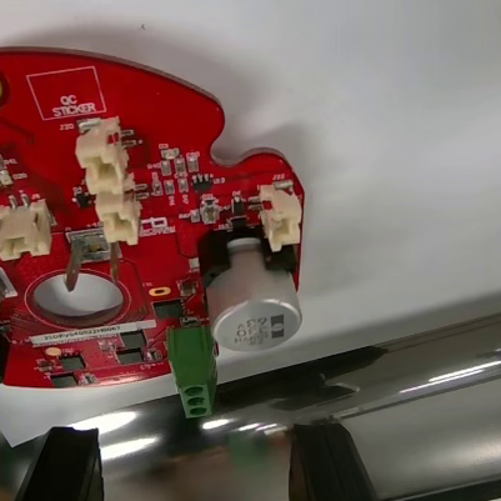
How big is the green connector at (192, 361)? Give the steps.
Real size ~ 2.1 cm
Edges: (188, 328), (199, 416)
Size in pixels = sqrt((199 - 188)**2 + (416 - 328)**2) = 89 px
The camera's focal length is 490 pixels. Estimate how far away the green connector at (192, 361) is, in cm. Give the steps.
Depth = focal length * real size / size in pixels = 490 * 2.1 / 89 = 11.6 cm
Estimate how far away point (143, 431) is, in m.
0.132
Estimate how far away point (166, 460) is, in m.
0.129
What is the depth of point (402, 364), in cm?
12.1
